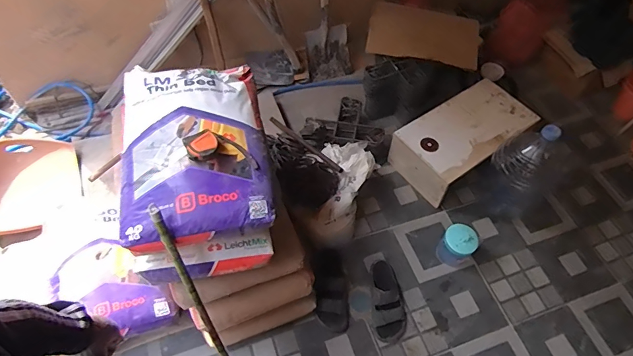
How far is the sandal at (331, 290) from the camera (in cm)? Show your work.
Edge pixels: (330, 249), (334, 333)
True size ≈ 31.1 cm
Size in the image = √((334 - 330)² + (333 - 249)²) = 84 px
Focal length ≈ 410 px
Distance from the camera = focal length × true size / size in the image = 410 × 31.1 / 84 = 151.8 cm
